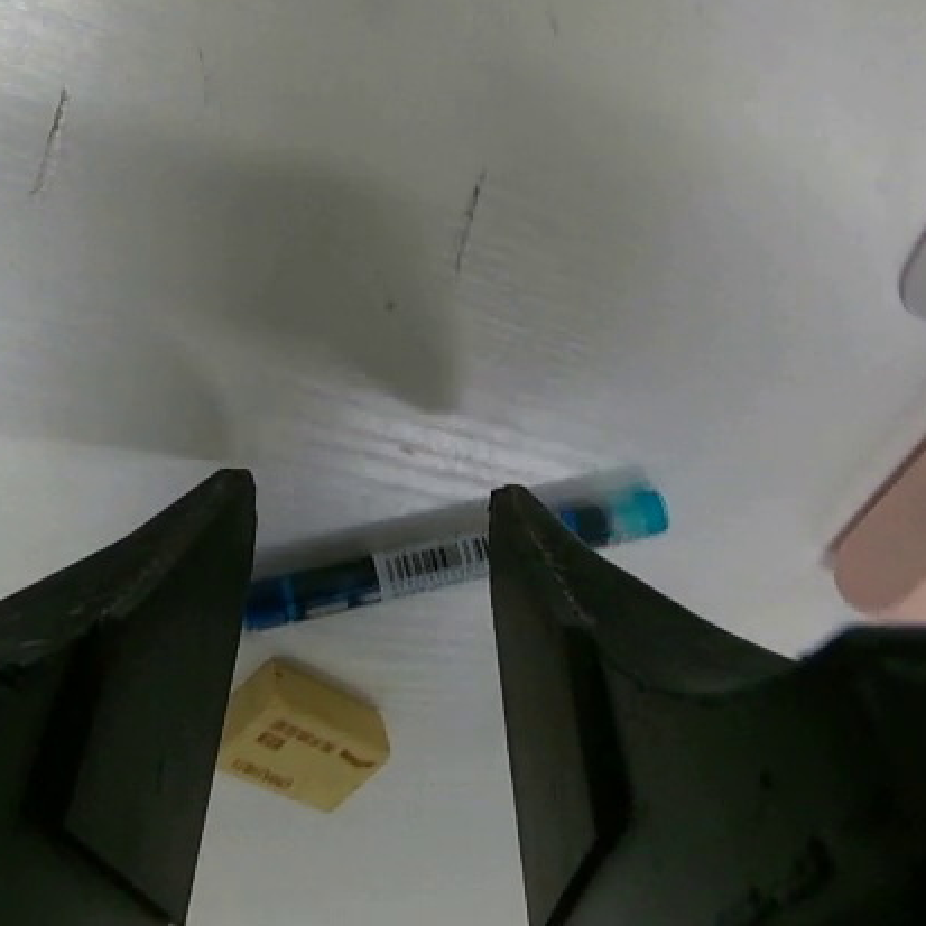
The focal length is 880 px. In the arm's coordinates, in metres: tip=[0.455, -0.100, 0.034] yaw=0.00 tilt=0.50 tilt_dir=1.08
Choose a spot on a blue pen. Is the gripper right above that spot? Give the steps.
Blue pen: pixel (622, 516)
Going straight down, the gripper lands at: (349, 453)
Offset right in the picture: about 0.055 m
Offset up in the picture: about -0.019 m
Picture right, in the arm's axes = (cos(yaw), sin(yaw)) = (cos(0.00), sin(0.00)) = (1.000, 0.000)
Picture up, in the arm's axes = (-sin(yaw), cos(yaw)) = (0.000, 1.000)
Move = offset right * picture right + offset up * picture up = 0.055 * (1.000, 0.000) + (-0.019) * (0.000, 1.000) = (0.055, -0.019) m
New position = tip + move = (0.455, -0.100) + (0.055, -0.019) = (0.510, -0.119) m
Distance to move = sqrt(0.055^2 + (-0.019)^2) = 0.058 m
Lined up (within 0.02 m)? 0.058 >= 0.02, so no
